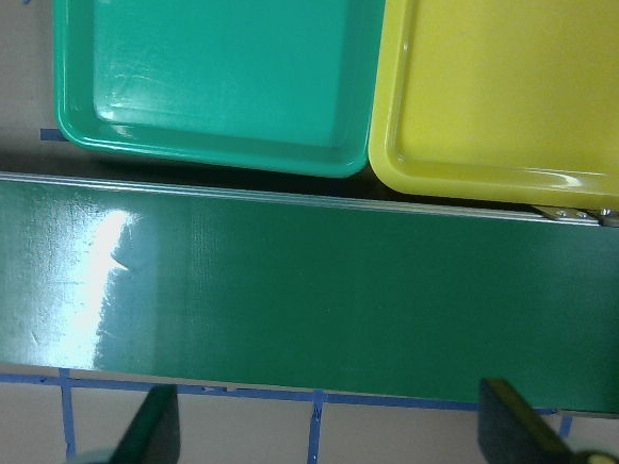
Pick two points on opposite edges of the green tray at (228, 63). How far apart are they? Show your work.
Physical size ≈ 24.4 cm
Edge pixels: (55, 68), (375, 68)
Size in the image = 375 - 55 = 320 px
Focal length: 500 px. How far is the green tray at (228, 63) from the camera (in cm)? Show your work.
Distance from the camera = focal length × physical size / size in the image = 500 × 24.4 / 320 = 38.1 cm
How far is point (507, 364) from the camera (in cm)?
37.5
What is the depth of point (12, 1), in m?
0.39
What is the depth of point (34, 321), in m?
0.38
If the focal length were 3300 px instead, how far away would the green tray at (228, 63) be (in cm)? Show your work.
Distance from the camera = focal length × physical size / size in the image = 3300 × 24.4 / 320 = 251.6 cm
